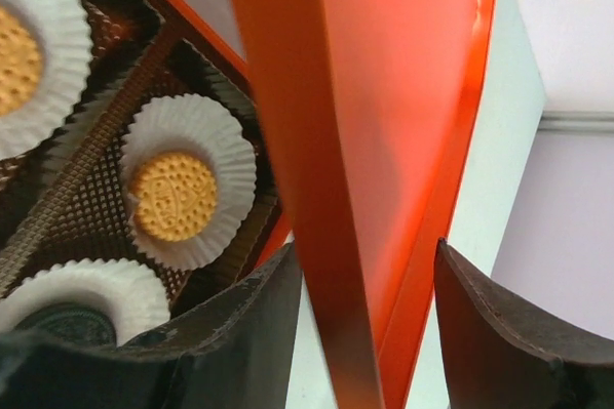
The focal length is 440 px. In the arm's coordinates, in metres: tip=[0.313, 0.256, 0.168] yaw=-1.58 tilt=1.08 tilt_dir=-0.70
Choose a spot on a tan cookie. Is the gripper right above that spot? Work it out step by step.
Tan cookie: pixel (171, 196)
Spot straight below the gripper: (167, 209)
Error right in the picture: about 0.002 m
Error up in the picture: about 0.007 m
Picture right, in the arm's axes = (cos(yaw), sin(yaw)) = (cos(-1.58), sin(-1.58)) = (-0.009, -1.000)
Picture up, in the arm's axes = (-sin(yaw), cos(yaw)) = (1.000, -0.009)
Move = error right * picture right + error up * picture up = 0.002 * (-0.009, -1.000) + 0.007 * (1.000, -0.009) = (0.007, -0.002) m
New position = tip + move = (0.313, 0.256) + (0.007, -0.002) = (0.320, 0.254) m
Length of the move = sqrt(0.007^2 + (-0.002)^2) = 0.007 m
Lined up (within 0.02 m)? 0.007 < 0.02, so yes
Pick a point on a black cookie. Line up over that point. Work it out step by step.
Black cookie: pixel (62, 323)
Spot straight below the gripper: (167, 209)
Error right in the picture: about -0.054 m
Error up in the picture: about -0.047 m
Picture right, in the arm's axes = (cos(yaw), sin(yaw)) = (cos(-1.58), sin(-1.58)) = (-0.009, -1.000)
Picture up, in the arm's axes = (-sin(yaw), cos(yaw)) = (1.000, -0.009)
Move = error right * picture right + error up * picture up = -0.054 * (-0.009, -1.000) + (-0.047) * (1.000, -0.009) = (-0.047, 0.054) m
New position = tip + move = (0.313, 0.256) + (-0.047, 0.054) = (0.266, 0.310) m
Length of the move = sqrt((-0.047)^2 + 0.054^2) = 0.072 m
Lined up before moving (within 0.02 m)? 0.072 >= 0.02, so no
